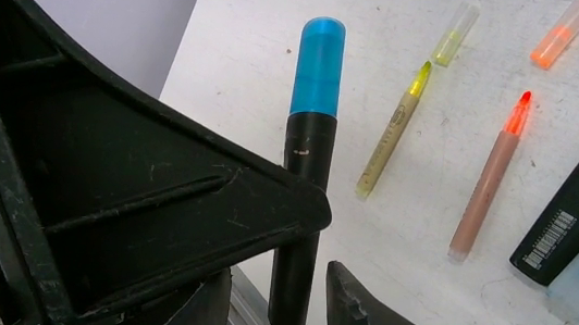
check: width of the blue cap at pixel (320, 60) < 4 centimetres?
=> yes
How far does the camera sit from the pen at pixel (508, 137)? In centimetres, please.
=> 24.8 centimetres
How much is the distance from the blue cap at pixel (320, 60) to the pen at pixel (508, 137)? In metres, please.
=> 0.157 metres
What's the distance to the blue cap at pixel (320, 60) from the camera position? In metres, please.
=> 0.142 metres
